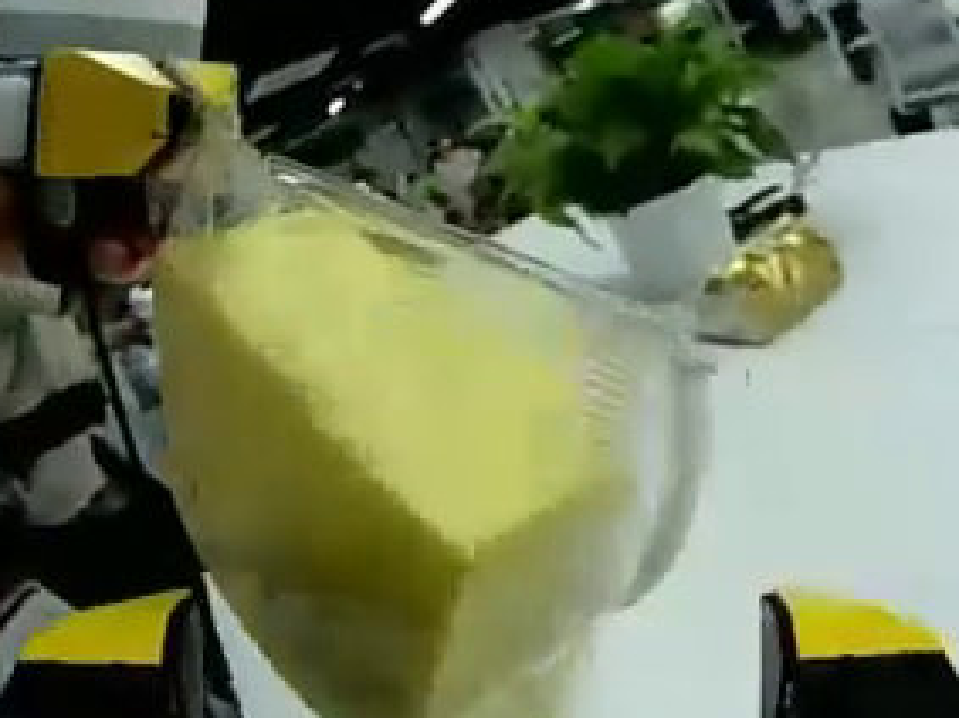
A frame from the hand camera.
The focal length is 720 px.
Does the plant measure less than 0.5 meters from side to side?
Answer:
Yep
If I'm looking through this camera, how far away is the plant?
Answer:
Roughly 0.768 meters
